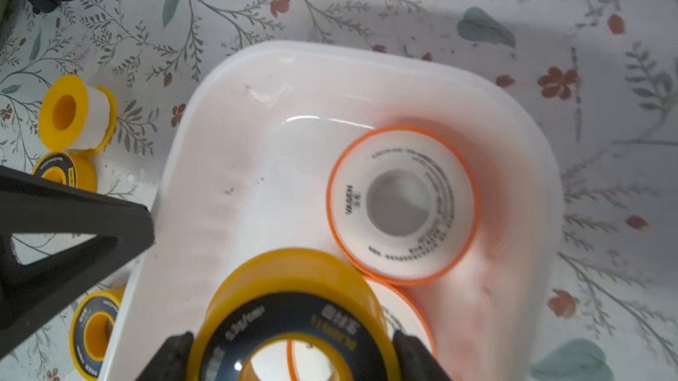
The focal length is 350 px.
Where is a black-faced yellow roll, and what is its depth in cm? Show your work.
Location: (293, 294)
Edges: (188, 363), (397, 363)
Span in pixels = 397 − 188 = 209 px
Real span ≈ 4.8 cm
Depth = focal length × real span ÷ span in pixels = 350 × 4.8 ÷ 209 = 8.0 cm
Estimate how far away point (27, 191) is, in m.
0.13
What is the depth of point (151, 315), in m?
0.18
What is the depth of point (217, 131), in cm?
18.7
